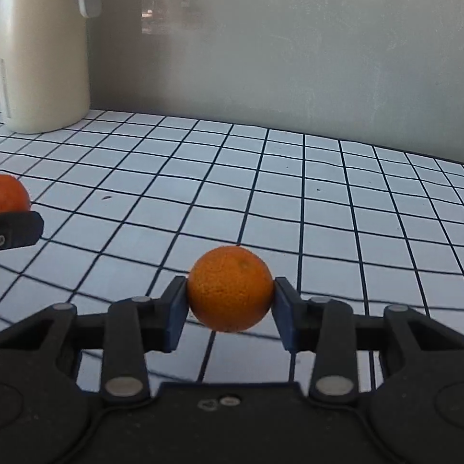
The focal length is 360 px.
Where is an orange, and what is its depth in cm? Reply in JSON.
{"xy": [229, 288], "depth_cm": 12.9}
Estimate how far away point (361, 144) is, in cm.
45.5
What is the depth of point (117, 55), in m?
0.492
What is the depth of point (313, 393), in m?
0.055
